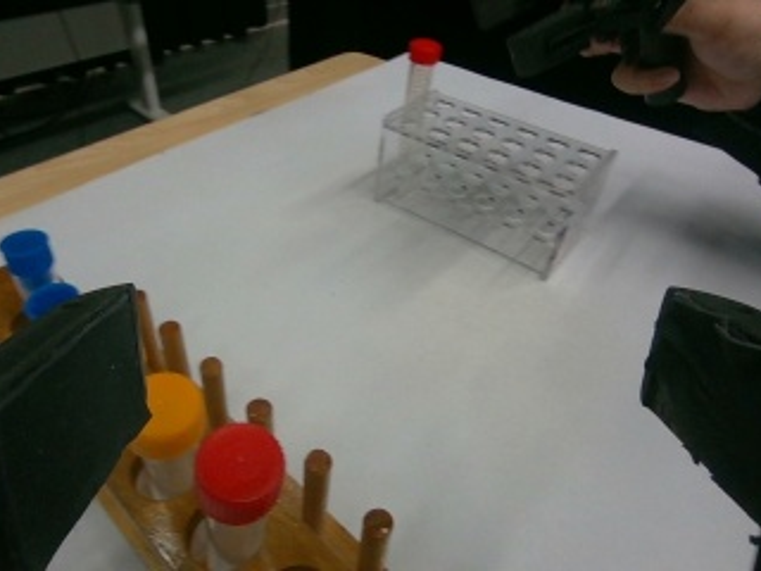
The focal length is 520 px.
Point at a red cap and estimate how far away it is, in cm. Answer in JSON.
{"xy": [241, 457], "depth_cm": 11.8}
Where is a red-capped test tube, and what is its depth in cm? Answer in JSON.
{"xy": [424, 46], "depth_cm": 35.4}
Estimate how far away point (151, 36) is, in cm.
222.7
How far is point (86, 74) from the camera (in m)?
2.108
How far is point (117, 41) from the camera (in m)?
1.700
